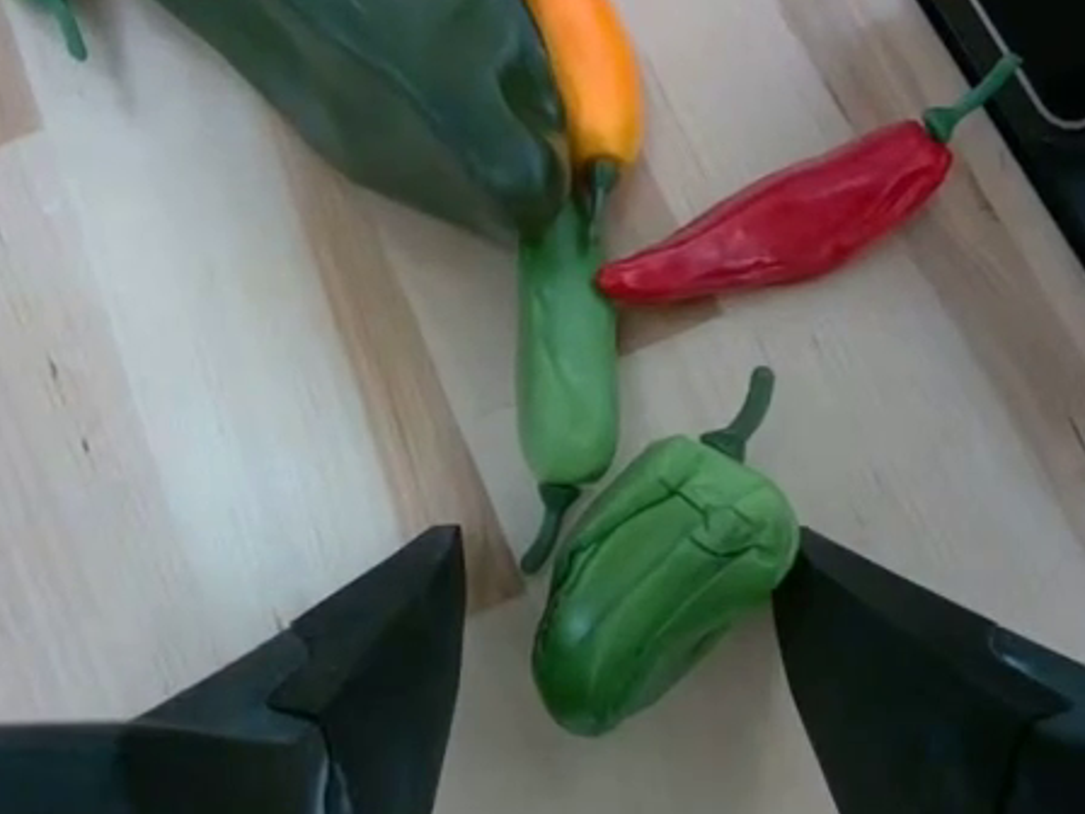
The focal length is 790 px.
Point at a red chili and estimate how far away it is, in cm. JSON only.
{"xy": [783, 211], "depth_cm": 11.2}
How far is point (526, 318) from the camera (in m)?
0.110
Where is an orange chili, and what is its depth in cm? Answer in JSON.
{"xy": [587, 76], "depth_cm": 11.1}
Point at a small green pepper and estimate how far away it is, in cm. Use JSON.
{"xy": [657, 582], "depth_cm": 9.2}
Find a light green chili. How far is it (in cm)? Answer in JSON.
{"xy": [567, 374], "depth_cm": 10.7}
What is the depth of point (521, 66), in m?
0.100
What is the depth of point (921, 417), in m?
0.116
